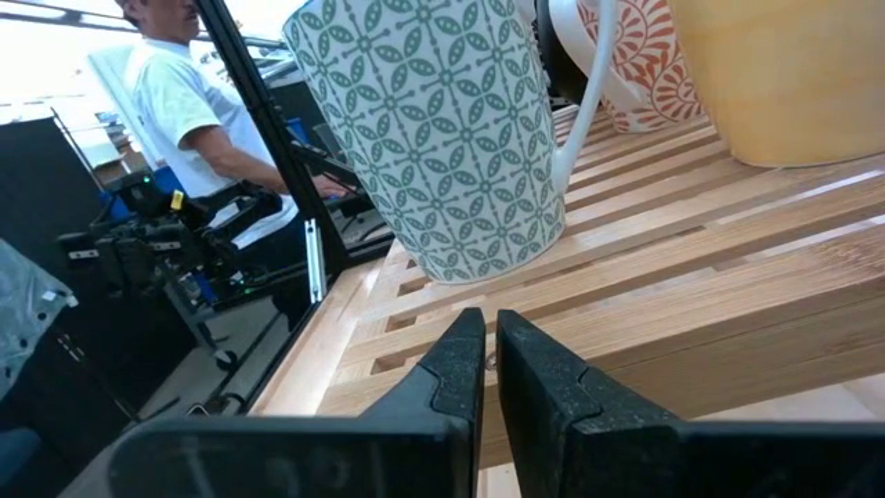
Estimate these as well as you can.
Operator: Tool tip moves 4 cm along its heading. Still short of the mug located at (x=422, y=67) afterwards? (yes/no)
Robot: Yes
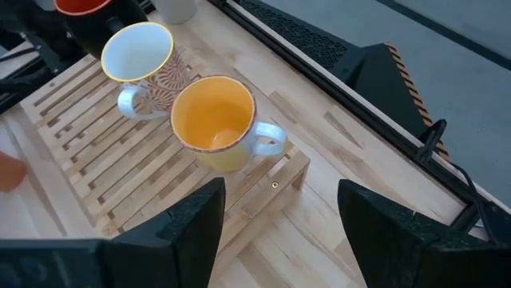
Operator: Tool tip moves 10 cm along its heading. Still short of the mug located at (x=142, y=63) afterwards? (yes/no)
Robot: Yes
